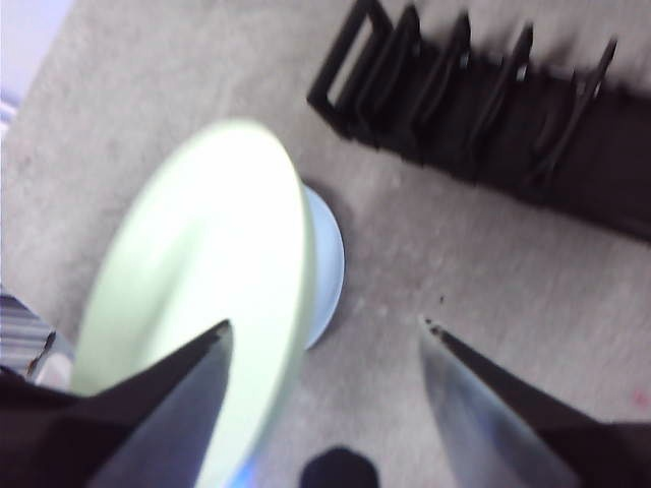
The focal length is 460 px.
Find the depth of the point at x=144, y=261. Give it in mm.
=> 330 millimeters, roughly.
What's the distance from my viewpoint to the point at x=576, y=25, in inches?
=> That's 16.2 inches.
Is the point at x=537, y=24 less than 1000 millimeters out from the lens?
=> yep
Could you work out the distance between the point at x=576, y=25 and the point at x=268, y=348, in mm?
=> Roughly 398 millimeters in a straight line.
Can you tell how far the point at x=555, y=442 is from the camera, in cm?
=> The camera is 7.2 centimeters from the point at x=555, y=442.
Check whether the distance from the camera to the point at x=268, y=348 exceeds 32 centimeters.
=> nope
